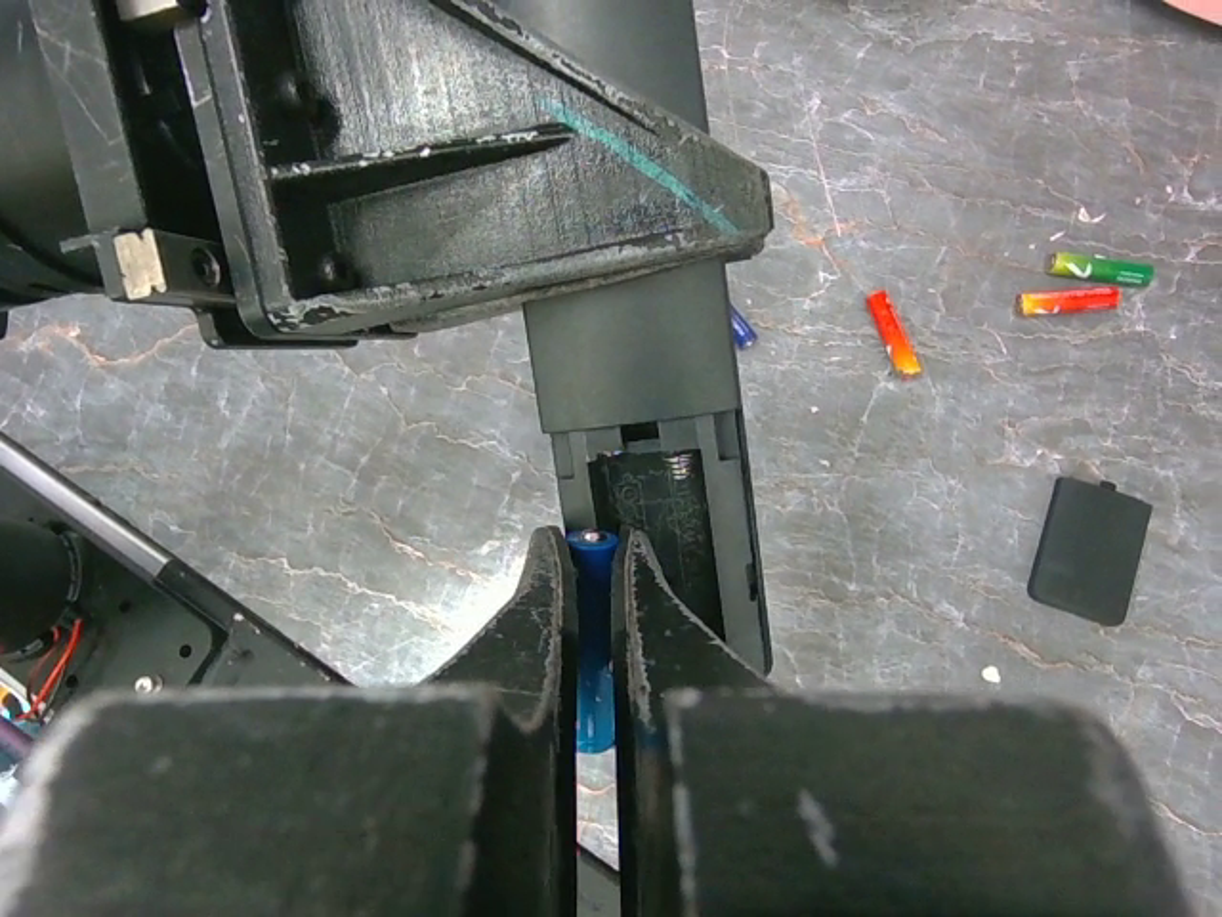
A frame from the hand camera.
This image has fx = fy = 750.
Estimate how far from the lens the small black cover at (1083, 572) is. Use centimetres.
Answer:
31.4 cm
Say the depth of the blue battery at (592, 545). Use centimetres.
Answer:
13.6 cm
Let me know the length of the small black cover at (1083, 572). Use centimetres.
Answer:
6.1 cm
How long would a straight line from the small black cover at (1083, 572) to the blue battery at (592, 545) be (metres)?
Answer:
0.273 m
